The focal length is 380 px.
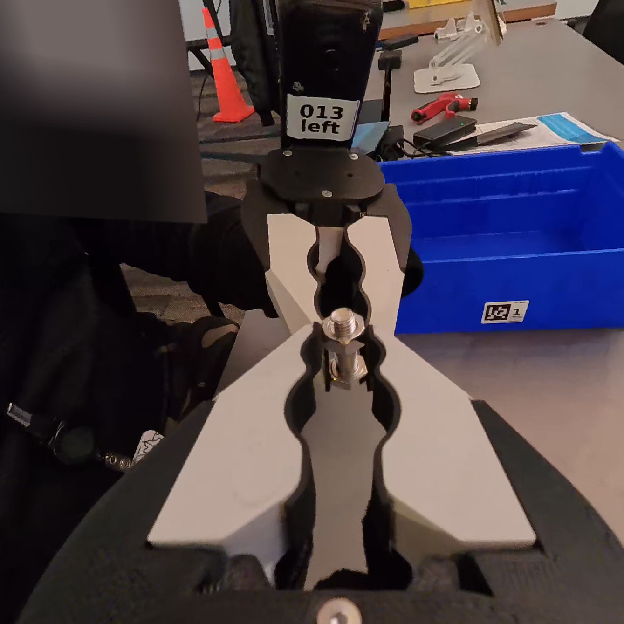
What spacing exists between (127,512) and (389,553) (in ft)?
0.798

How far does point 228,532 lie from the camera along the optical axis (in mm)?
61

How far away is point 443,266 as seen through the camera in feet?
1.055

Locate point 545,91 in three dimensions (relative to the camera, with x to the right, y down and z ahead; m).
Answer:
(0.559, -0.512, 0.920)

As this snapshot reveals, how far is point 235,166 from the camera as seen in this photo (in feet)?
9.212

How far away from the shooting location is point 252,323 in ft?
1.520

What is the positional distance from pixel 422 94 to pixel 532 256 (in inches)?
36.29

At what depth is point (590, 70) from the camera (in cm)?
97.4

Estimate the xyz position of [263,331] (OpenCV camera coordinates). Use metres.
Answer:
(-0.054, 0.026, 0.449)

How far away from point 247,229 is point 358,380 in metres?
0.099

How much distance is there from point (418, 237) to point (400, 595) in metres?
0.525

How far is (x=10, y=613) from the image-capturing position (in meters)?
0.231

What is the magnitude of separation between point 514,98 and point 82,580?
44.76 inches

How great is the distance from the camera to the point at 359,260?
0.197 metres

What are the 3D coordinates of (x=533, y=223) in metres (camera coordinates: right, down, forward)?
(0.296, -0.113, 0.491)

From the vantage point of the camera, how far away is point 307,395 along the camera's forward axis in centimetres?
10.1

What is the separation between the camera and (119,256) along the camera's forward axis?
0.414 m
